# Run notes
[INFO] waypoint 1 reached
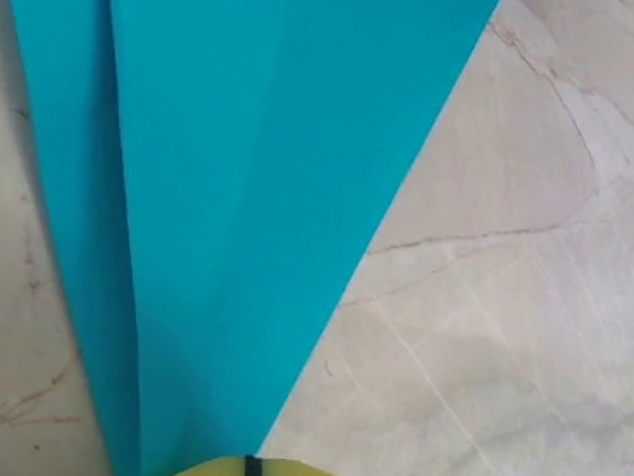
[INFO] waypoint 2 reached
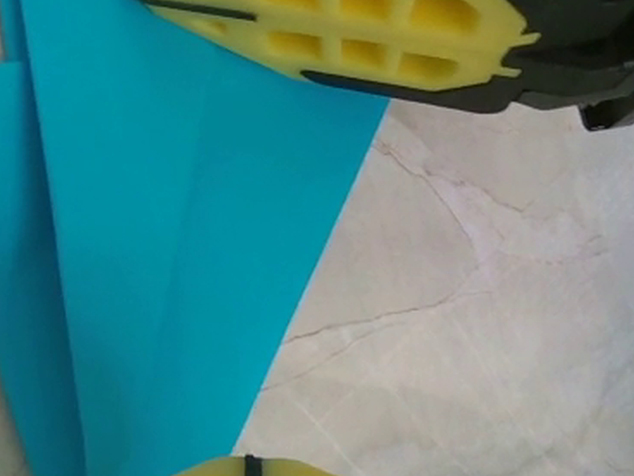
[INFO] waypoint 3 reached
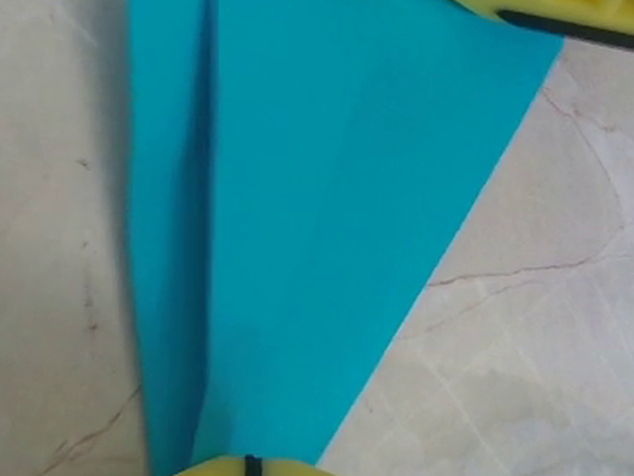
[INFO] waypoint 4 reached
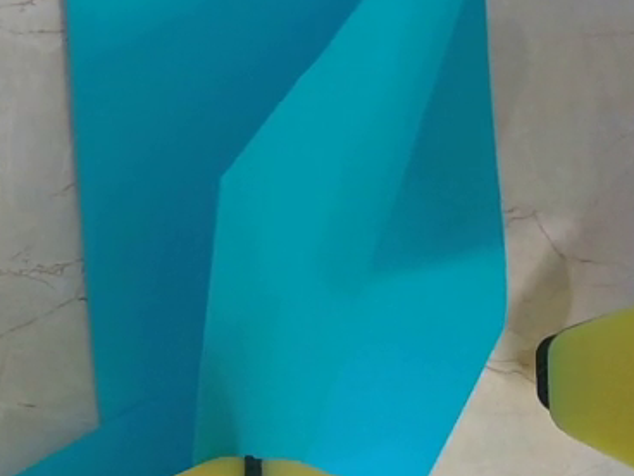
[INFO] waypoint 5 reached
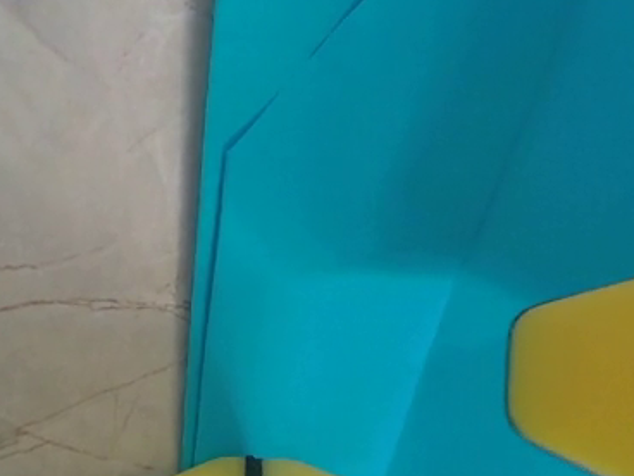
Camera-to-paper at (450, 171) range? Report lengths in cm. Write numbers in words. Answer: eleven centimetres
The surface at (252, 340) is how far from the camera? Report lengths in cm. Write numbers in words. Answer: nine centimetres
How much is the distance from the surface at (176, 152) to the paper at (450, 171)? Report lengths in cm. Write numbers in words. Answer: five centimetres
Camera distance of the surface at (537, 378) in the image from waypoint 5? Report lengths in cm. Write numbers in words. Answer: eight centimetres
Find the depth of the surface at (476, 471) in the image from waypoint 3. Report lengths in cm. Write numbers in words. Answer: fourteen centimetres
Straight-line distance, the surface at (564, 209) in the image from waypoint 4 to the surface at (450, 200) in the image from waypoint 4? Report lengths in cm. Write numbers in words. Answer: four centimetres
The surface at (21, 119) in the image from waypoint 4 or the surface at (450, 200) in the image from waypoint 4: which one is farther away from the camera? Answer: the surface at (450, 200) in the image from waypoint 4
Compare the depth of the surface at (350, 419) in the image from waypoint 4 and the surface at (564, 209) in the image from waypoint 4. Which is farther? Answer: the surface at (564, 209) in the image from waypoint 4
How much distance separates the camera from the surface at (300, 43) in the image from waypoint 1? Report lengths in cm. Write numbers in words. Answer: ten centimetres
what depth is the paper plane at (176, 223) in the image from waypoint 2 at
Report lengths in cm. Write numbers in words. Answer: twelve centimetres
